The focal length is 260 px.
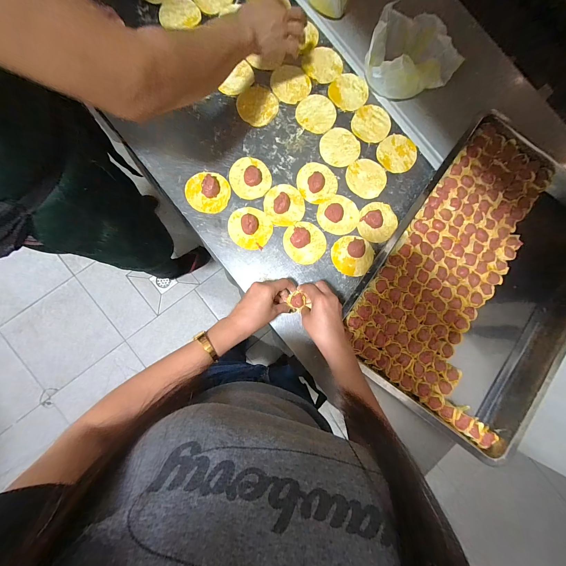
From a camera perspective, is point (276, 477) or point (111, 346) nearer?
point (276, 477)

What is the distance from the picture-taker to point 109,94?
0.277 meters

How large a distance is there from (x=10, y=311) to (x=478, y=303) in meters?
1.725

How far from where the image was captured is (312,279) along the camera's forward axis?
1.672 ft

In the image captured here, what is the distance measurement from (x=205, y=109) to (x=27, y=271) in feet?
3.911

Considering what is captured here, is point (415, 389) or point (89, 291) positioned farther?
point (89, 291)

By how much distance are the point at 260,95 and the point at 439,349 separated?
2.018ft

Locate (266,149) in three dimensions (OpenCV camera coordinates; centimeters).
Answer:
(-3.3, -27.1, 53.2)

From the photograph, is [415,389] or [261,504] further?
[415,389]

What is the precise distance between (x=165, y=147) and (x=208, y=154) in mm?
80

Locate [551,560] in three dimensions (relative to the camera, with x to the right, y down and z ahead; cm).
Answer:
(133.4, 137.7, 129.6)

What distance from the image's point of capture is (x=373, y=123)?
0.558 meters

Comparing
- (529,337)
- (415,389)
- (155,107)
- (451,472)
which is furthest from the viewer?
(451,472)

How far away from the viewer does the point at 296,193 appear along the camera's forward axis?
52.7 cm

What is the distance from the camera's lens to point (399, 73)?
51.6cm

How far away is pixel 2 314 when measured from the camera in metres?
1.154

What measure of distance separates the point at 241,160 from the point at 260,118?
100 mm

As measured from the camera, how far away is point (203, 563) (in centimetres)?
12.8

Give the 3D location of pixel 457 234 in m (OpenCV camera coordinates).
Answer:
(0.346, -0.096, 0.516)

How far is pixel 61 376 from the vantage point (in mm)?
1183

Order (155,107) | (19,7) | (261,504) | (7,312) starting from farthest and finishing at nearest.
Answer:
(7,312), (155,107), (19,7), (261,504)

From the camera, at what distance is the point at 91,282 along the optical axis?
120.7cm

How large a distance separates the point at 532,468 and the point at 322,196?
1.802 metres
